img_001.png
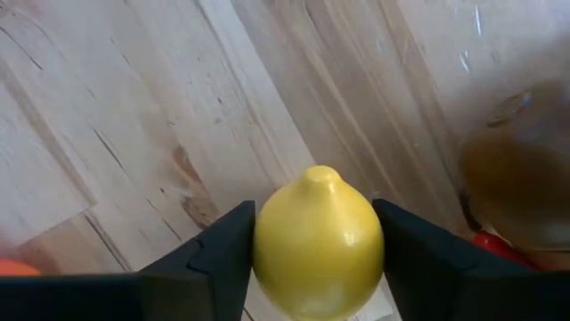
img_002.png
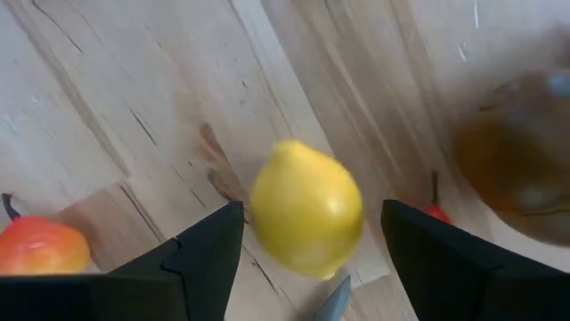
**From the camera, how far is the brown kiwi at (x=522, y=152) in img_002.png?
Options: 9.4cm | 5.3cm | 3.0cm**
9.4cm

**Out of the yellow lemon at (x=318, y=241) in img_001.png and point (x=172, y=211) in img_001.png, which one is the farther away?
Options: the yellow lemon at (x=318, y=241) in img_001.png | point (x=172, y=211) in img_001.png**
point (x=172, y=211) in img_001.png

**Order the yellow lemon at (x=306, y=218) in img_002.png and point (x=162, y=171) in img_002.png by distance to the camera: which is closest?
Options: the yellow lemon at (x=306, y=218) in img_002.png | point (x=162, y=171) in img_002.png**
the yellow lemon at (x=306, y=218) in img_002.png

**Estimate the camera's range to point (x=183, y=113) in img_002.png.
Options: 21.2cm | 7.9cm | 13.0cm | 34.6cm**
13.0cm

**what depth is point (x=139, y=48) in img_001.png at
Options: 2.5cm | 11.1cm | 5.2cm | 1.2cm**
11.1cm

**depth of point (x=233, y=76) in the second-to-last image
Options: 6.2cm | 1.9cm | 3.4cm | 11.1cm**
11.1cm

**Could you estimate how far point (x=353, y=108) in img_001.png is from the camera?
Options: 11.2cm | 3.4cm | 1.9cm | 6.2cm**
11.2cm

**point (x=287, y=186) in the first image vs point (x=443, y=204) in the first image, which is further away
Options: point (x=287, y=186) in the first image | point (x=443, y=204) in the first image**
point (x=443, y=204) in the first image

